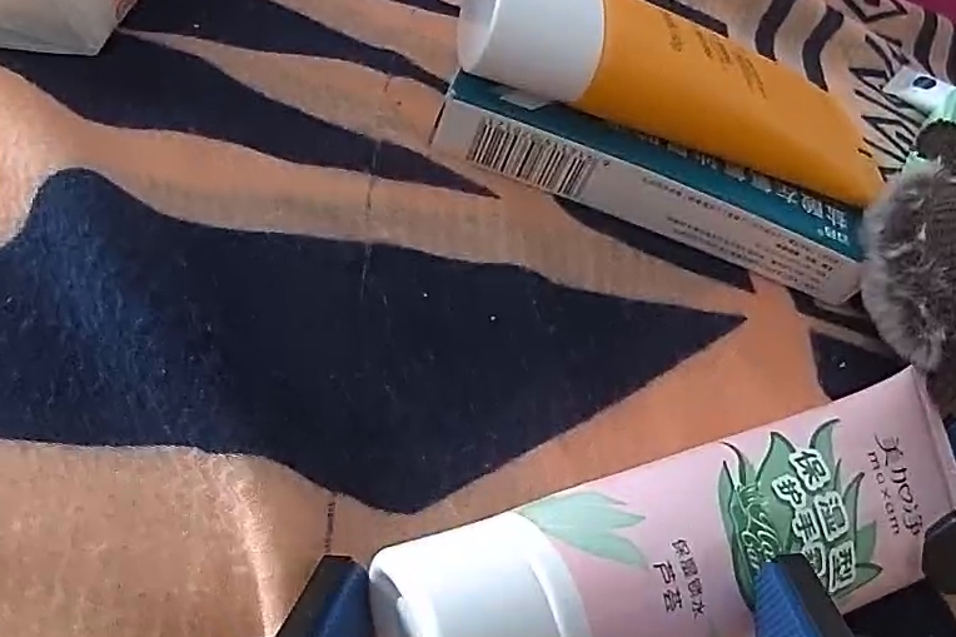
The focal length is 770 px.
### right or left: to end up in the horizontal centre of the frame, which way does the teal carton seen at column 638, row 172 move?
left

### Give the horizontal direction the orange tube has to move in to be centred in the image.
left

### Considering only width, is the teal carton seen at column 638, row 172 narrow enough to pass between fingers opened to 5 cm?
yes

